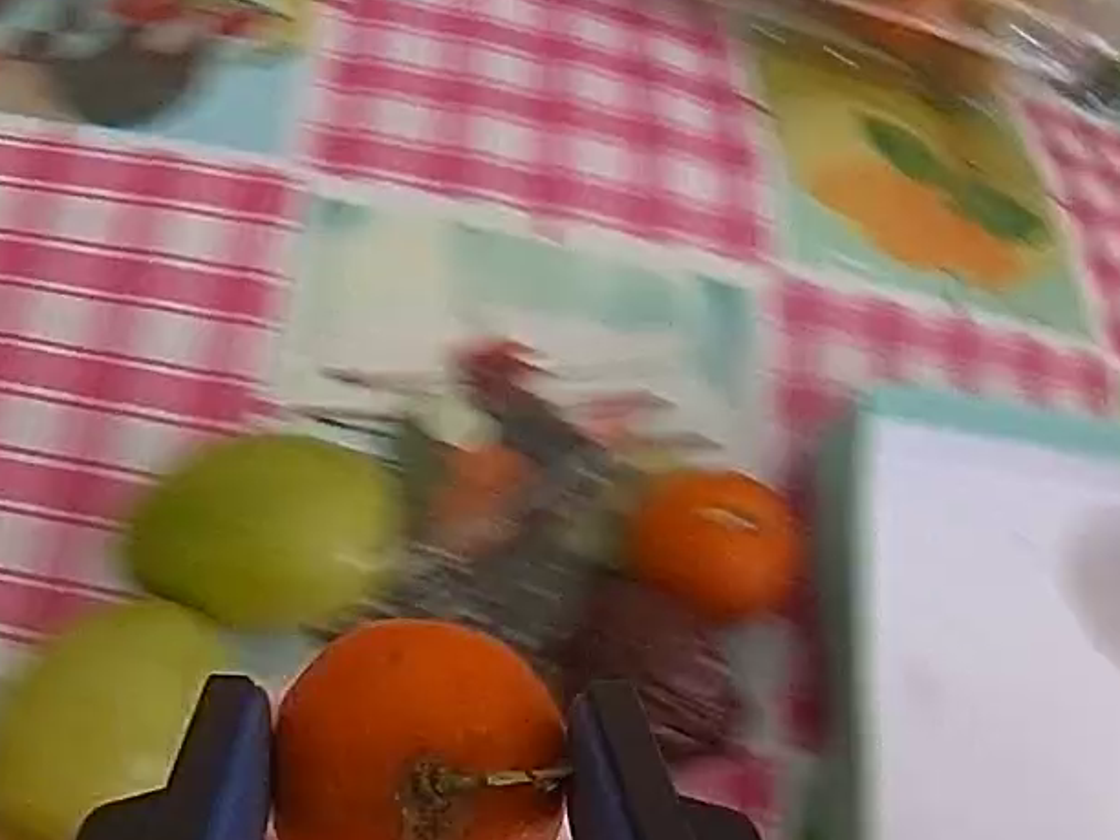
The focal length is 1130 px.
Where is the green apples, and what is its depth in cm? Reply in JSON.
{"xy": [269, 529], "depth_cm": 19.3}
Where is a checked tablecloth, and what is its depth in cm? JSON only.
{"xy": [22, 260], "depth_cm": 24.1}
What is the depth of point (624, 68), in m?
0.30
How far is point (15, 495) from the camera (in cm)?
21.9
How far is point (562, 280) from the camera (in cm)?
26.5
